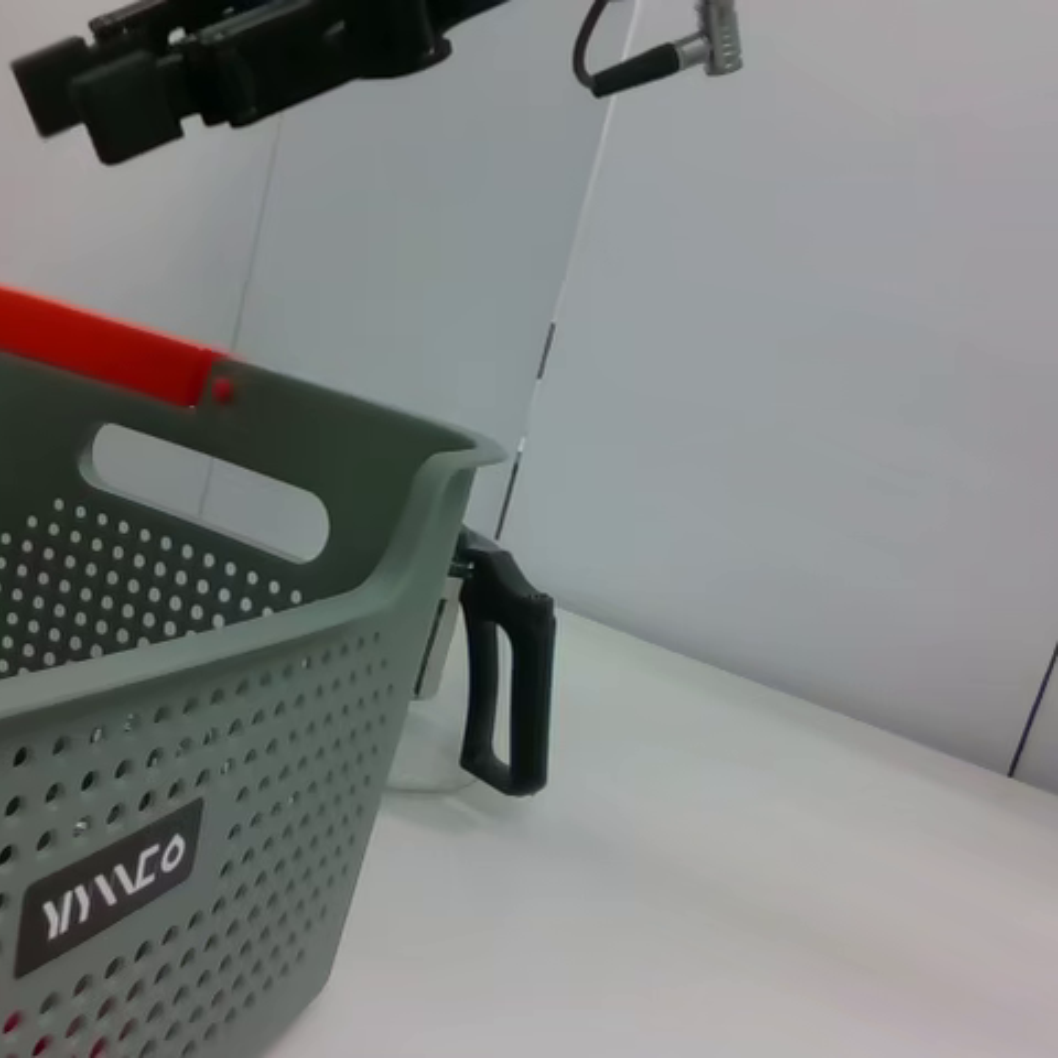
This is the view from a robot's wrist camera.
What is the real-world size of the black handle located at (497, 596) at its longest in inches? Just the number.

4.3

